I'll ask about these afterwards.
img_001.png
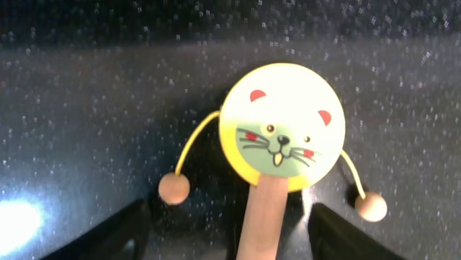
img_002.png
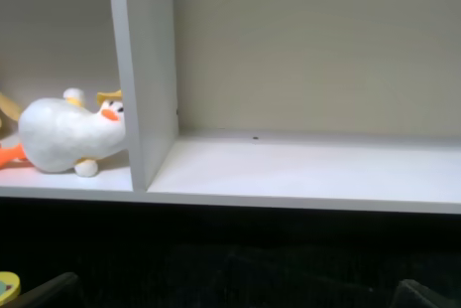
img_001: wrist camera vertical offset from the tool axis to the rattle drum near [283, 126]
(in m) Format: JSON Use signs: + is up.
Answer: {"up_m": 0.036}
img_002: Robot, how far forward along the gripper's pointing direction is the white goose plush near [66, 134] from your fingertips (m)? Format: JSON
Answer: {"answer_m": 0.228}
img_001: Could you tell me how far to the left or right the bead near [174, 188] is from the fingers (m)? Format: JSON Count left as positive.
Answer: {"left_m": 0.021}
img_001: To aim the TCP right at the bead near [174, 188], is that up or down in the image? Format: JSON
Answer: {"answer": "up"}
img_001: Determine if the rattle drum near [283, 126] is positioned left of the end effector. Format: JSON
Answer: {"answer": false}
